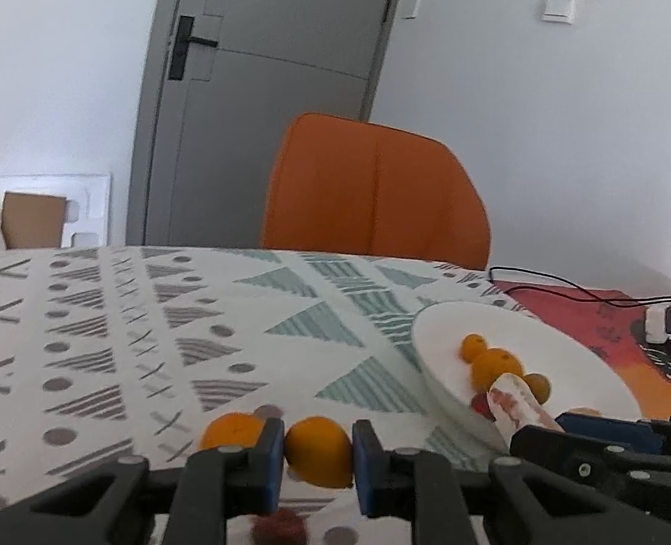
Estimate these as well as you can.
- What's the distance to pixel (348, 7) from the camera position (metres)?
- 1.553 m
- Where along the depth axis is the tabletop at (18, 355), counting from the camera (metres)?
- 0.248 m
- Okay, pixel (602, 276) versus the dark red fruit at (280, 530): which one's closer to the camera?
- The dark red fruit at (280, 530)
- From the viewpoint of this shot, is pixel (147, 172) under 2.3 m away? Write 1 for yes and 0 for no.
- 1
- Now find how far the dark red fruit at (280, 530) is from pixel (147, 172). In metres, please.
- 1.547 m
- Camera-to-pixel (569, 468) range (metres)?
- 0.145 m
- Compute the depth of pixel (350, 278) in camera coordinates. In metres, please.
- 0.494 m
